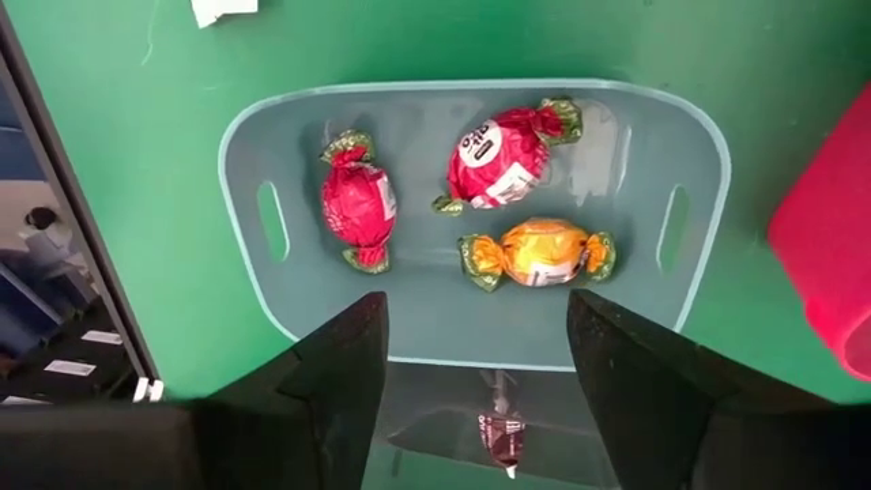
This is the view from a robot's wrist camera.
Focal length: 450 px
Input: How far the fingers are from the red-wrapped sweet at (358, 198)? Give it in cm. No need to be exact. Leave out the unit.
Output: 9
